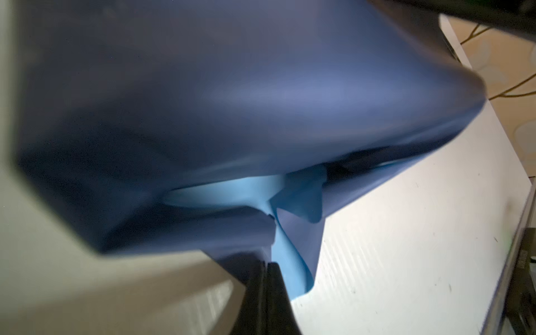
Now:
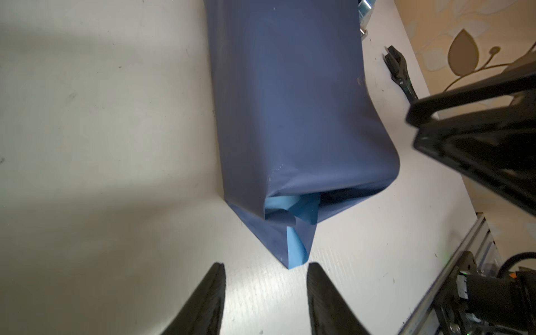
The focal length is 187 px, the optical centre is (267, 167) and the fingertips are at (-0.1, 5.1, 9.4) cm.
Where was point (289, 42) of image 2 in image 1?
out of view
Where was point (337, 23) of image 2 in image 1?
out of view
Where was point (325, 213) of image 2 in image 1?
[337, 197]
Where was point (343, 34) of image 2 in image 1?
out of view
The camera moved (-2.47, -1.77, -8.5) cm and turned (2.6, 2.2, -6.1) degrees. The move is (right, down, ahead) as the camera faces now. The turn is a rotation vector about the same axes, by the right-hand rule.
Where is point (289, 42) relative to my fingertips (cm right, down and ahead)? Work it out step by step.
Match in image 1: out of view, so can't triangulate
Estimated depth ≈ 14.3 cm
Right of the camera ≈ 1.7 cm
Down from the camera ≈ -9.0 cm
From the fingertips = (right, down, depth) - fingertips = (1.7, -9.0, 14.3) - (-0.1, 5.1, 9.4) = (1.8, -14.1, 4.9) cm
Between the fingers? no
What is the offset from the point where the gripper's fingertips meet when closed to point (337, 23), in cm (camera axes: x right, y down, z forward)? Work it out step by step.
Match in image 1: out of view, so can't triangulate
Estimated depth ≈ 17.5 cm
Right of the camera ≈ 6.6 cm
Down from the camera ≈ -12.7 cm
From the fingertips = (right, down, depth) - fingertips = (6.6, -12.7, 17.5) - (-0.1, 5.1, 9.4) = (6.7, -17.8, 8.1) cm
Between the fingers? no
